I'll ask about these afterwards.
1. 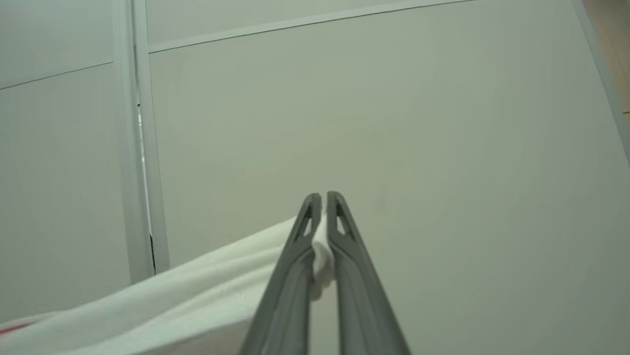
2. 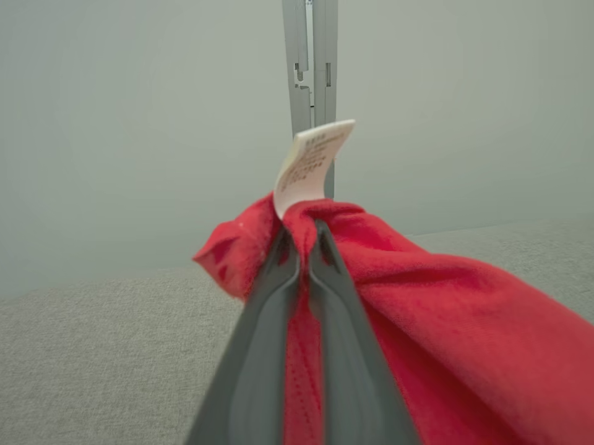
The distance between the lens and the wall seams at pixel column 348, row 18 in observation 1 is 62.0 centimetres.
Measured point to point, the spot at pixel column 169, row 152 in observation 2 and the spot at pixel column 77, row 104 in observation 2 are 14.9 centimetres apart.
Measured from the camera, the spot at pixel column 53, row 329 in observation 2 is 24.0 centimetres away.
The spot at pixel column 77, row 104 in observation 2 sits 44.6 centimetres from the camera.
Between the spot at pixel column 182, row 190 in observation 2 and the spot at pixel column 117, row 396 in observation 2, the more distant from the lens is the spot at pixel column 182, row 190 in observation 2.
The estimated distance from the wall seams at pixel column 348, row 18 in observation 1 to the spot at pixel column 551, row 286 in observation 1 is 71.2 centimetres.
